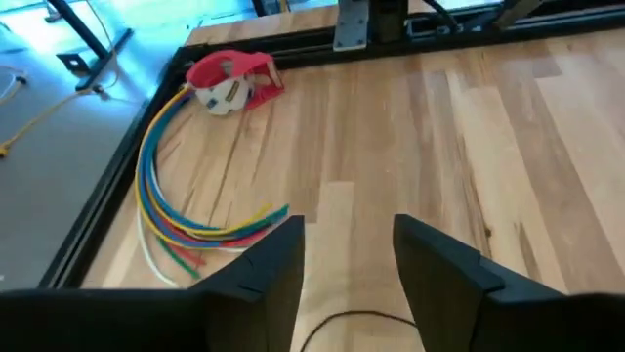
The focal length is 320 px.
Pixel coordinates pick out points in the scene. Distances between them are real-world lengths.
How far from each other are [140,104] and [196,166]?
201.2 cm

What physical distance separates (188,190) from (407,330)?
0.996 feet

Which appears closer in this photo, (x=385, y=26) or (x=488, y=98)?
(x=488, y=98)

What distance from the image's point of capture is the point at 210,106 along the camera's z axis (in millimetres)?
464

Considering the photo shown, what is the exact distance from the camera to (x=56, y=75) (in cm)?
259.2

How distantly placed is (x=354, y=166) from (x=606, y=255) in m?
0.241

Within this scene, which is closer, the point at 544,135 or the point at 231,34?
the point at 544,135

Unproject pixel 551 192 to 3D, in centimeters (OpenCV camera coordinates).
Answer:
(23.1, 1.3, 30.6)

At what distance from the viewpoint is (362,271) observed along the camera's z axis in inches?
11.91

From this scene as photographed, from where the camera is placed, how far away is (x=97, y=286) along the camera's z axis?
354mm

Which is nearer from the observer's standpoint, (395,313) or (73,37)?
(395,313)

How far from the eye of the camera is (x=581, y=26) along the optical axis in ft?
1.337

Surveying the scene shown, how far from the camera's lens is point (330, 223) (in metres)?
0.339

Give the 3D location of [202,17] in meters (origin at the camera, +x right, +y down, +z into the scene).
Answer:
(-0.954, -1.369, 2.652)

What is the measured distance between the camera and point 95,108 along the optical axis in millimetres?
2189

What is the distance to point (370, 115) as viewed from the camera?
41.4 cm

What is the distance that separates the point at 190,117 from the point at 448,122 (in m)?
0.376
